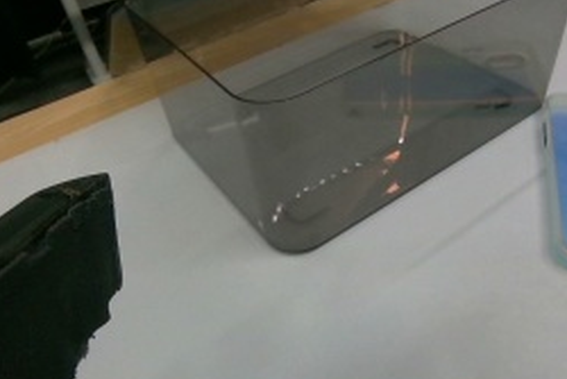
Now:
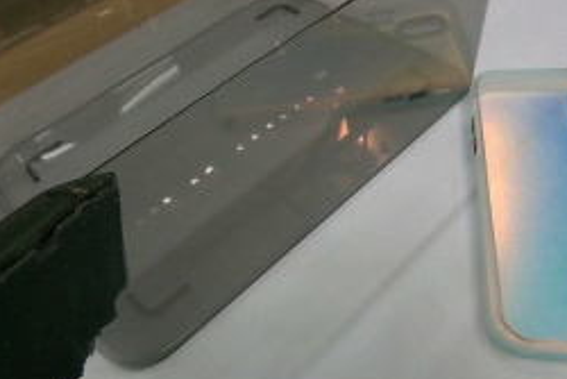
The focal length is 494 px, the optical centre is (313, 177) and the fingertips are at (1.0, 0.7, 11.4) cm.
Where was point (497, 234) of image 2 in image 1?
[561, 196]
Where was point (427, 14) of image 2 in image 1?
[510, 54]
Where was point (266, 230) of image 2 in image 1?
[388, 175]
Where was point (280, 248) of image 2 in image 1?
[393, 194]
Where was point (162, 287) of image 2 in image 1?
[309, 207]
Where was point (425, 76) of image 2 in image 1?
[507, 94]
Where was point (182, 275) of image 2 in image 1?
[324, 202]
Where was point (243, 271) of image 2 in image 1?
[369, 202]
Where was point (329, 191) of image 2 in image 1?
[431, 162]
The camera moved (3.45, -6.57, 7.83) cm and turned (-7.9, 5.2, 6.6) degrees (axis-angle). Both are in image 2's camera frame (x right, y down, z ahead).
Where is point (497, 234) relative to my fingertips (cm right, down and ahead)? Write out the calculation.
In image 1: (561, 196)
Lens distortion: small
With the camera's turn undone = (561, 196) rotated by (7.9, -5.2, -6.6) degrees = (506, 103)
Disparity in y = 103 - 234 = -131 px
Pixels from centre = 103 - 177 = -74 px
Depth = (focal length * move down - pixels from centre * move ahead) / disparity = (494 * (-6.57) - (-74) * 7.83) / (-131) = (-3245.58 - (-579.42)) / (-131) = -2666.16 / (-131) = 20.4 cm
Right of the camera = (x - centre x) * depth / focal length = (497 - 313) * 20.4 / 494 = 7.6 cm
Down from the camera = (y - centre y) * depth / focal length = (234 - 177) * 20.4 / 494 = 2.4 cm
Offset = (right, down, depth) - fingertips = (7.6, 2.4, 20.4) - (1.0, 0.7, 11.4) = (6.6, 1.7, 9.0) cm
Is that point where the fingertips would close? no
